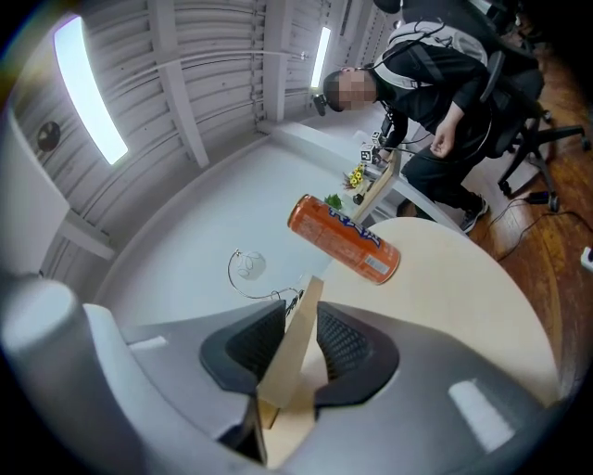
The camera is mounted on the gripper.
please estimate depth for point (249,282)
No need to be exact.

1.2 m

Point (255,228) is how far from the camera? No need to be exact.

1.5 m

Which object, point (236,285) or point (288,141), has more distance to the camera?

Point (288,141)

Which object has the greater depth, point (351,211) or point (354,230)?

Point (351,211)

